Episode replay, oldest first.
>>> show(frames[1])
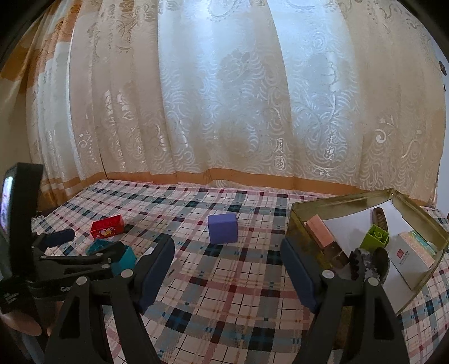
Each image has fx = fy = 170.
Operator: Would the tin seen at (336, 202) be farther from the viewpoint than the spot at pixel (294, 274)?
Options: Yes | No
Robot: Yes
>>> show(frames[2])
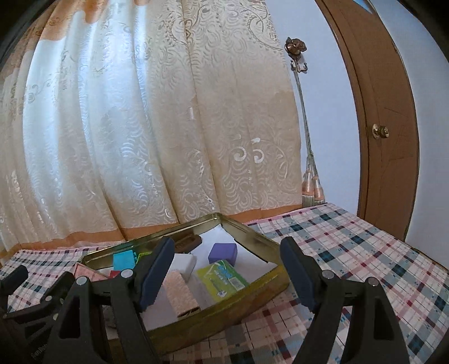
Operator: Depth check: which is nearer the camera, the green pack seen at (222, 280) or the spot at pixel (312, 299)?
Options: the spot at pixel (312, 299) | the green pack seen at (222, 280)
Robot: the spot at pixel (312, 299)
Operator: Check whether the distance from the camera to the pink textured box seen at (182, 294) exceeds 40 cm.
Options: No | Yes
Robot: No
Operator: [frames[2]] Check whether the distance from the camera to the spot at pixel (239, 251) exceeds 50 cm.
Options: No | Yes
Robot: No
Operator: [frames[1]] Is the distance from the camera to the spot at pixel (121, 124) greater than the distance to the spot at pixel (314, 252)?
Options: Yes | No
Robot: Yes
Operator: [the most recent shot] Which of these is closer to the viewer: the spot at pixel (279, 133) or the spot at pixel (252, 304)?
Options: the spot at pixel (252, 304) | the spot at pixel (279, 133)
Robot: the spot at pixel (252, 304)
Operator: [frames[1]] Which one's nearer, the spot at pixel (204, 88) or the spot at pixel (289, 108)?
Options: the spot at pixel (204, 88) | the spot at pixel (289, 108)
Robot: the spot at pixel (289, 108)
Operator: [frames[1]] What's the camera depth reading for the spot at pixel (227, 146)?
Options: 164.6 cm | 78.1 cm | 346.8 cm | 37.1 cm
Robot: 37.1 cm
